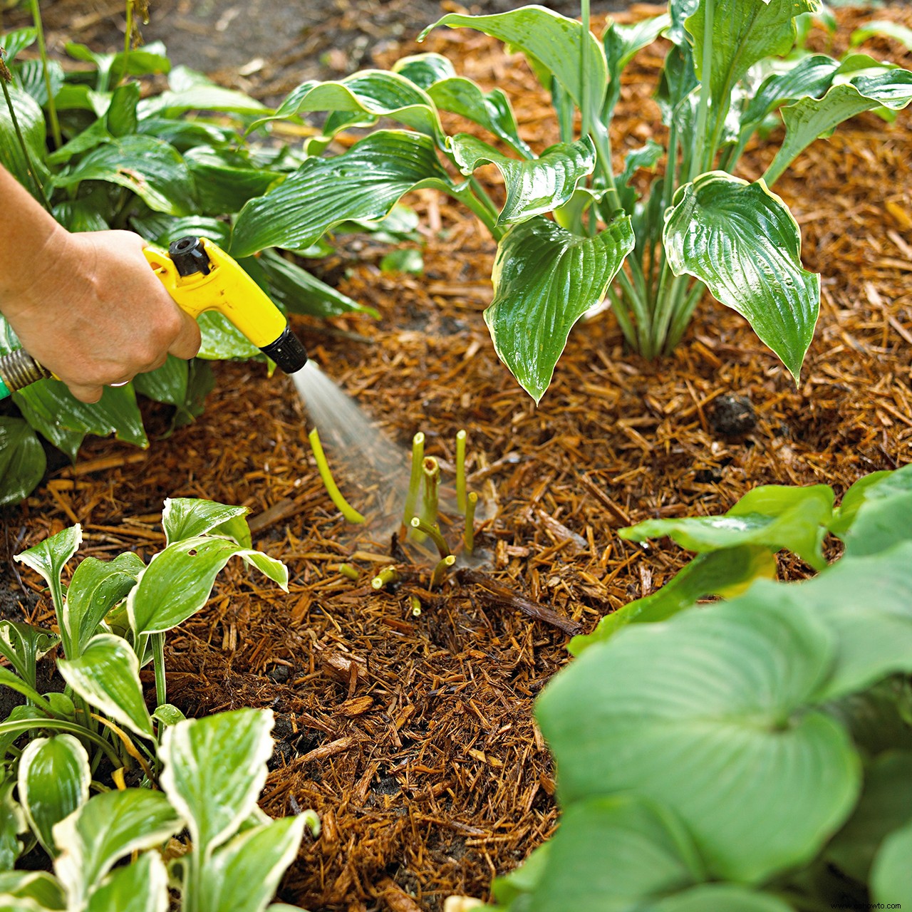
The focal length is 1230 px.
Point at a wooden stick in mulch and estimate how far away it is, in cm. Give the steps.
Location: (516, 601)
Edge pixels: (457, 572), (579, 631)
Apparent size = √((579 − 457)² + (631 − 572)²) = 136 px
True size ≈ 8.3 cm
Distance = focal length × true size ÷ apparent size = 1230 × 8.3 ÷ 136 = 75.1 cm
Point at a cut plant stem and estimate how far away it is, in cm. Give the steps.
Location: (330, 482)
Edge pixels: (308, 434), (352, 521)
Apparent size = √((352 − 308)² + (521 − 434)²) = 97 px
True size ≈ 6.2 cm
Distance = focal length × true size ÷ apparent size = 1230 × 6.2 ÷ 97 = 78.6 cm
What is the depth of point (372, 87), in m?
0.798
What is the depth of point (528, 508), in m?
0.805
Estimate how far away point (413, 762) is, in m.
0.680
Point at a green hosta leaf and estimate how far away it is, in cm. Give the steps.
Location: (712, 732)
Edge pixels: (562, 672), (857, 787)
Apparent size = √((857 − 562)² + (787 − 672)²) = 317 px
True size ≈ 12.7 cm
Distance = focal length × true size ÷ apparent size = 1230 × 12.7 ÷ 317 = 49.3 cm
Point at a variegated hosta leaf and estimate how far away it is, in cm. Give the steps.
Location: (338, 191)
Edge pixels: (233, 238), (435, 149)
Apparent size = √((435 − 233)² + (238 − 149)²) = 221 px
True size ≈ 14.0 cm
Distance = focal length × true size ÷ apparent size = 1230 × 14.0 ÷ 221 = 77.9 cm
